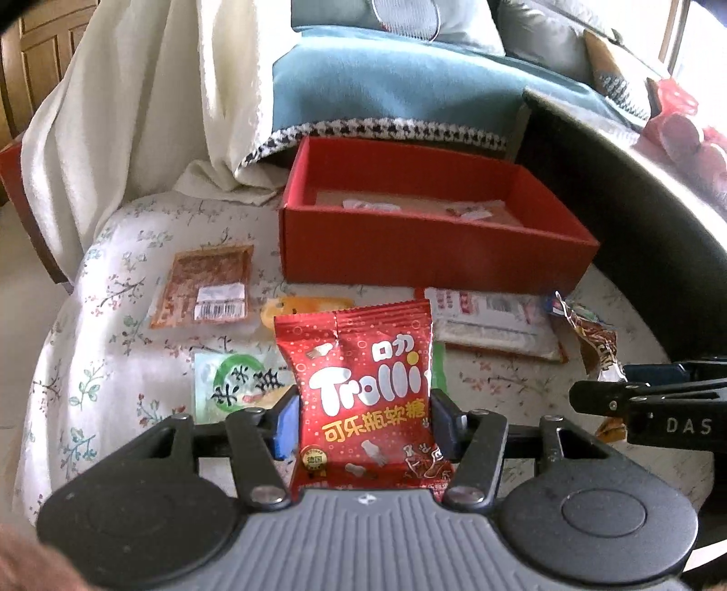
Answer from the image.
Which is the more faraway one, the floral tablecloth near (91, 318) or the point at (545, 317)?
=> The point at (545, 317).
Which has more distance from the camera: the point at (276, 178) or the red open box near (427, 218)?
=> The point at (276, 178).
Please tell me the depth of the green packet near (241, 387) as seen from the camera. (Unit: cm) A rough figure will do.
=> Around 20 cm.
What's the depth to the red Trolli gummy bag near (364, 387) (cm)? A rough figure will do.
=> Around 15 cm.
